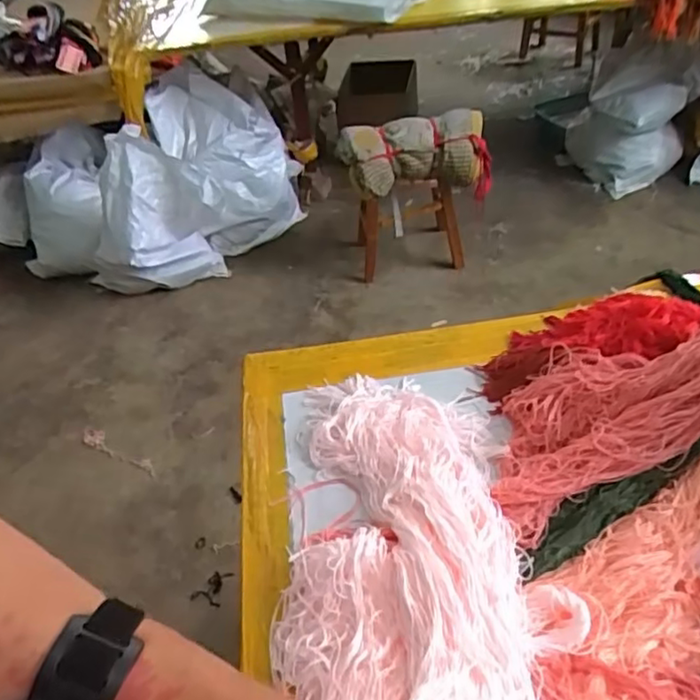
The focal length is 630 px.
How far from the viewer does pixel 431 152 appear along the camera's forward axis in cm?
172.6

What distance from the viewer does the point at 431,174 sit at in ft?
5.981

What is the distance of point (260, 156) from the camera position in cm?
209.0

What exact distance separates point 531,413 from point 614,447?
0.318 ft

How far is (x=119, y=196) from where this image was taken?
1803 millimetres

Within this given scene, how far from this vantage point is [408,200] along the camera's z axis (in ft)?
6.418

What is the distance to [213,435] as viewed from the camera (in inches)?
63.45

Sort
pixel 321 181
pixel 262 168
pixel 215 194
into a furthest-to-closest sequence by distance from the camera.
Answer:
pixel 321 181
pixel 262 168
pixel 215 194

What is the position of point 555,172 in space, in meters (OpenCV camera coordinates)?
(0.766, -0.663, 2.340)

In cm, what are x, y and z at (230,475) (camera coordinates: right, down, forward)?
(-28.9, 30.4, 152.0)

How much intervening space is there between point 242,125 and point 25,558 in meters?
1.972

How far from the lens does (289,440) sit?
2.344ft

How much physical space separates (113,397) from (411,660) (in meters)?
1.466

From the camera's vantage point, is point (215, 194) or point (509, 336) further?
point (215, 194)

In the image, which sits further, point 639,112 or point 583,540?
point 639,112

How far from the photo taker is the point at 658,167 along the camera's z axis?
2247mm

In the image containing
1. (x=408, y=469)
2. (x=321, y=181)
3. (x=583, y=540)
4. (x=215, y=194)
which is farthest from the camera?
(x=321, y=181)

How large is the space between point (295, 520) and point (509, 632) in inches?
9.40

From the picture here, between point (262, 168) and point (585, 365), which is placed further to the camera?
point (262, 168)

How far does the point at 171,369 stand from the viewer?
1.808m

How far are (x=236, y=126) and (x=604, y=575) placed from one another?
6.168 ft

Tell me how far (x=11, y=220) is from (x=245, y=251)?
0.835m

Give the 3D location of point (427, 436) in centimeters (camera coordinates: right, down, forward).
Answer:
(8.2, 9.2, 66.6)
